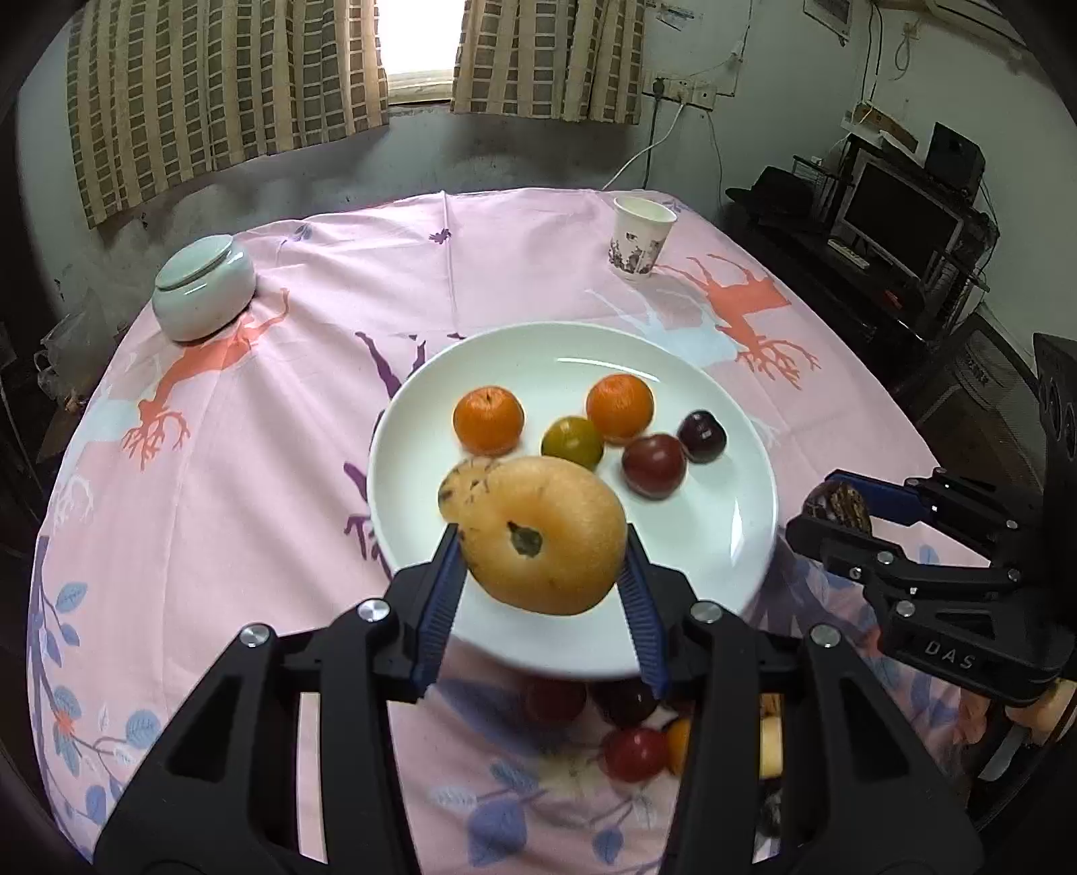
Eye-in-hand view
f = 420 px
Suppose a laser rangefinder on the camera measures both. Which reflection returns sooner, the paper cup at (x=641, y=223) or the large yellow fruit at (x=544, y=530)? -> the large yellow fruit
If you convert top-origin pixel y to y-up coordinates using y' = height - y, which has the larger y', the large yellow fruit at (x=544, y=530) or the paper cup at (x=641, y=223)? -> the paper cup
